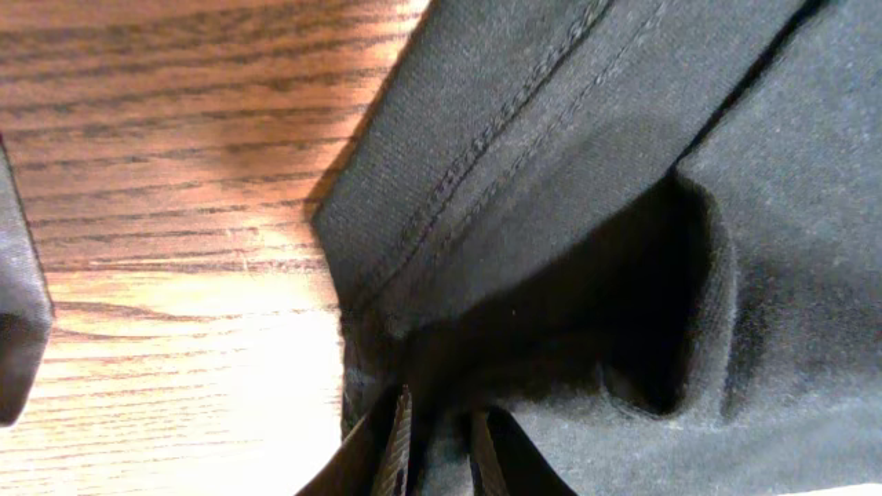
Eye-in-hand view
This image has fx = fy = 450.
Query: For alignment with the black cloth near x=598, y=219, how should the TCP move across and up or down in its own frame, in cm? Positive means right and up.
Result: [3.5, 3.5]
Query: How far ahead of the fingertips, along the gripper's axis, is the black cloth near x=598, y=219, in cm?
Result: 1.9
